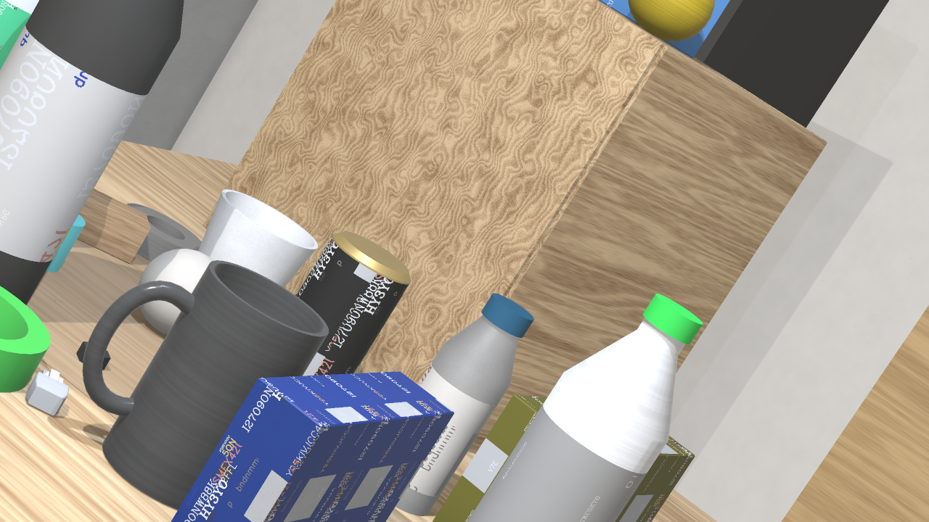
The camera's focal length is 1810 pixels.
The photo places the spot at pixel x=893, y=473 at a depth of 254.3 cm.
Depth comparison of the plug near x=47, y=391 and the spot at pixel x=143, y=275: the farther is the spot at pixel x=143, y=275.
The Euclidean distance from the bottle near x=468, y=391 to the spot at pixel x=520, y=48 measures 30.5 cm.
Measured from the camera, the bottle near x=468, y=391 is 109.1 cm away.
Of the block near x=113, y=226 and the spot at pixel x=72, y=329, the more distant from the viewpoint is the block near x=113, y=226.
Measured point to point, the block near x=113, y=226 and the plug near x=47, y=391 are 32.3 cm apart.
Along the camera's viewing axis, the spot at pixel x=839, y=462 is 257.4 cm out.
